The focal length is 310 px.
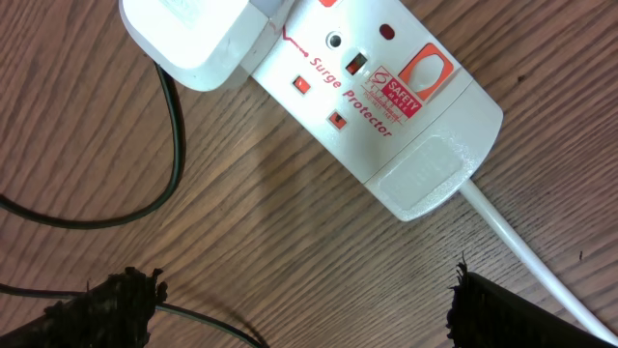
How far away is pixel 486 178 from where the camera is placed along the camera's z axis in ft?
0.527

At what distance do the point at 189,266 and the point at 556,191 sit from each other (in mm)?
217

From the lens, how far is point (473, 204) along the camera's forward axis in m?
0.152

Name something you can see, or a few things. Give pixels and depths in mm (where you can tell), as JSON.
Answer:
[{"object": "black cable", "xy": [174, 126]}, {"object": "socket", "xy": [386, 97], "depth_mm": 132}, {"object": "white plug", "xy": [197, 39], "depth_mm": 105}]

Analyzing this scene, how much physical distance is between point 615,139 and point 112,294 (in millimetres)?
210

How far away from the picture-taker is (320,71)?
13.3 cm

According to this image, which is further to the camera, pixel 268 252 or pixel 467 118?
pixel 268 252

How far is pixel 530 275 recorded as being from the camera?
0.172 meters

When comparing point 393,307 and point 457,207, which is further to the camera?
point 393,307

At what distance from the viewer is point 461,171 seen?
0.444 ft

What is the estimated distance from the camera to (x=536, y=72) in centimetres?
14.3

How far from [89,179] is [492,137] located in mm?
229

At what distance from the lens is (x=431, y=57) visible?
128 mm

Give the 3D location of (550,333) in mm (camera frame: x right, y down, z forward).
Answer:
(47, 31, 60)

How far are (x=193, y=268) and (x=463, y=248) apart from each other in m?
0.167

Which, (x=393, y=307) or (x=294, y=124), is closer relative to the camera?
(x=294, y=124)

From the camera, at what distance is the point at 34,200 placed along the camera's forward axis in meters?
0.211

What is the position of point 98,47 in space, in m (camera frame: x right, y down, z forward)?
(-0.116, -0.069, 0.173)
